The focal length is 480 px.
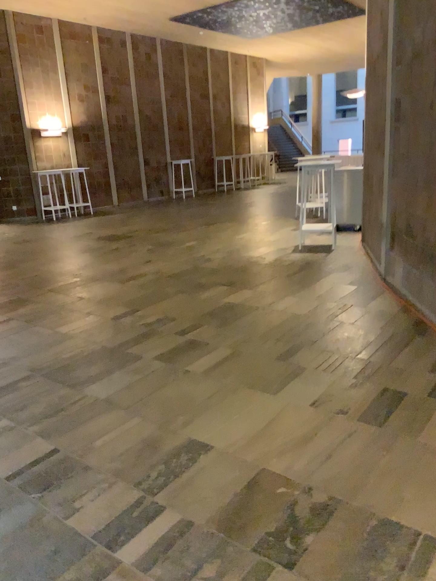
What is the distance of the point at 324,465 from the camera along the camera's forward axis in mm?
2279

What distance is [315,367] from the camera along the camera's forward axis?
3.29m

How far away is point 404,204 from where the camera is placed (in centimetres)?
458

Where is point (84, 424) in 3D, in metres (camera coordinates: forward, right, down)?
(2.73, -0.75, 0.79)

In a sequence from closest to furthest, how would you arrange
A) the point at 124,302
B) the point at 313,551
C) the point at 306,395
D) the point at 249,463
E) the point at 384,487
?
the point at 313,551, the point at 384,487, the point at 249,463, the point at 306,395, the point at 124,302

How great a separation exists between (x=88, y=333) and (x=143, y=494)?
2173 mm

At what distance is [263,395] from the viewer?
9.78 ft

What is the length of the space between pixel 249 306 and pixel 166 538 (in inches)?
113

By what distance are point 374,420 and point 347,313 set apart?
68.1 inches

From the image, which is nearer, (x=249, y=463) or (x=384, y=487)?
(x=384, y=487)

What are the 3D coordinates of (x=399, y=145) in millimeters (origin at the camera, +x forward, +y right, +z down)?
(4500, 1703, -1296)

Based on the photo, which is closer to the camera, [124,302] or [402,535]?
[402,535]

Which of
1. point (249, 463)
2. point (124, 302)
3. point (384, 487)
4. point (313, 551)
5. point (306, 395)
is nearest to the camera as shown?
point (313, 551)

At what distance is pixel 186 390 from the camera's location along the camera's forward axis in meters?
3.08

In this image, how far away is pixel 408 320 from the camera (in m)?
4.04

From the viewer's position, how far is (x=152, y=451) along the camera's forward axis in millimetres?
2455

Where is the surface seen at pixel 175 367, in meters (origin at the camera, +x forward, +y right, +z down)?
(3.41, -0.30, 0.59)

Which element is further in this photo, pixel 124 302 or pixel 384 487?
pixel 124 302

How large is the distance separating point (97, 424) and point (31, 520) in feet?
2.41

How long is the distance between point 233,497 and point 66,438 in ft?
3.36

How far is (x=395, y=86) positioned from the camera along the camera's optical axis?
4375 mm

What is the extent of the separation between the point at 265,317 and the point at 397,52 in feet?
8.56

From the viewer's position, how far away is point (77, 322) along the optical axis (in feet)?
14.4
